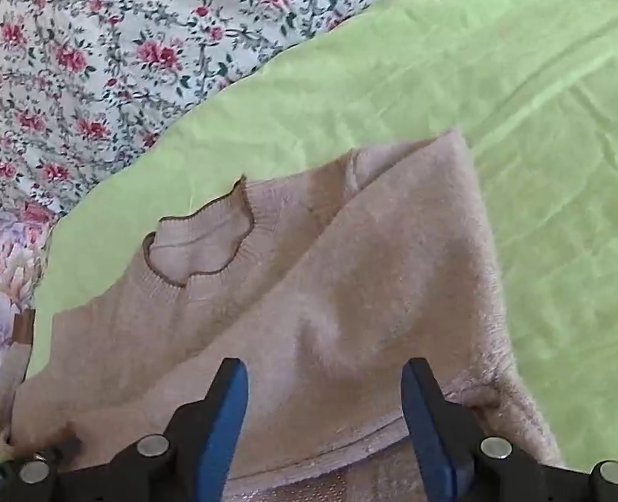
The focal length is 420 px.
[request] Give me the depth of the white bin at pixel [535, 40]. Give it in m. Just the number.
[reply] no white bin in this image
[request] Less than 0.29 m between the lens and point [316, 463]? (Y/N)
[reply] Y
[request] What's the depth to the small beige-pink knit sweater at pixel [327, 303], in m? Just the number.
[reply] 0.22
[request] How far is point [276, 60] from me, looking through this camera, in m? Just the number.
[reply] 0.39
